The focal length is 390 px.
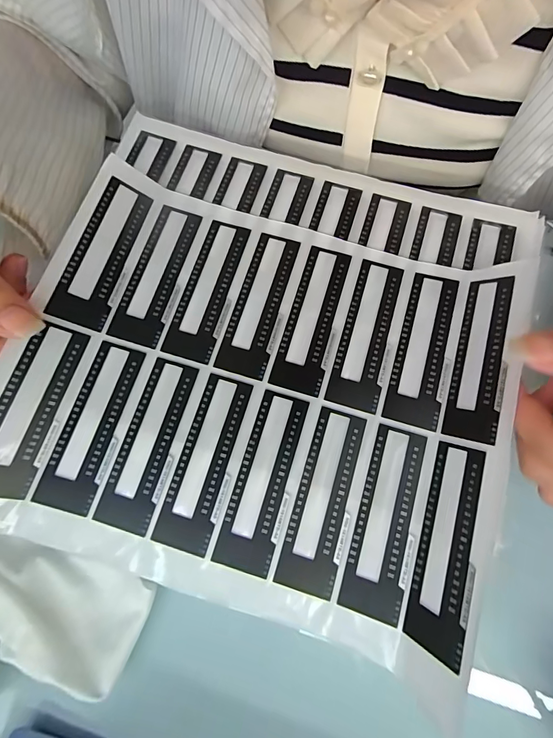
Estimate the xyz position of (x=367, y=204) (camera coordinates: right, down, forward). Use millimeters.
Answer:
(59, -106, 229)

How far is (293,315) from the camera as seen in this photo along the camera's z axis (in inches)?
8.80

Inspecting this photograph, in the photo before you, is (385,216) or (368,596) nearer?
(368,596)

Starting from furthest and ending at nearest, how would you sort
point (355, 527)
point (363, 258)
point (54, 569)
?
1. point (54, 569)
2. point (363, 258)
3. point (355, 527)

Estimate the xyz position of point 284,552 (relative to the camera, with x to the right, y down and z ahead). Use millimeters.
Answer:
(6, 89, 208)

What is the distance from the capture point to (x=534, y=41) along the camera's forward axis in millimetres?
164

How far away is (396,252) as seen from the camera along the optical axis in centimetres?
22.4

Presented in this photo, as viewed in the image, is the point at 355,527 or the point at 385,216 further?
the point at 385,216

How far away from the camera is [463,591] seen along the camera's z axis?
0.172 m

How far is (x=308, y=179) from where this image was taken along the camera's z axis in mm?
236

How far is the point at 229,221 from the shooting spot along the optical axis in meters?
0.239

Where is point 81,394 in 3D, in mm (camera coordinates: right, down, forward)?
(-105, 11, 227)

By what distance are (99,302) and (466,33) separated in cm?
24.1

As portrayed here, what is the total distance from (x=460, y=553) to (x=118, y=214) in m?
0.251

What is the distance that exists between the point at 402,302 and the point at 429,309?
0.053 feet

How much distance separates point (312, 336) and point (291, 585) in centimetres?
12.6

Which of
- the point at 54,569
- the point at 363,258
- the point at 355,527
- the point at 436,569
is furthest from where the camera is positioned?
the point at 54,569

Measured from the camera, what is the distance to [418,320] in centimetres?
21.4

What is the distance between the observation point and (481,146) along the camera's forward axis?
0.740 feet

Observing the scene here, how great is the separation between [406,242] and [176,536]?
0.207 metres

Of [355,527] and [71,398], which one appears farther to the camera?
[71,398]

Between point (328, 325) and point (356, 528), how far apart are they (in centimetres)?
10.7

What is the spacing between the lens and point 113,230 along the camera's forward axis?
0.228 metres
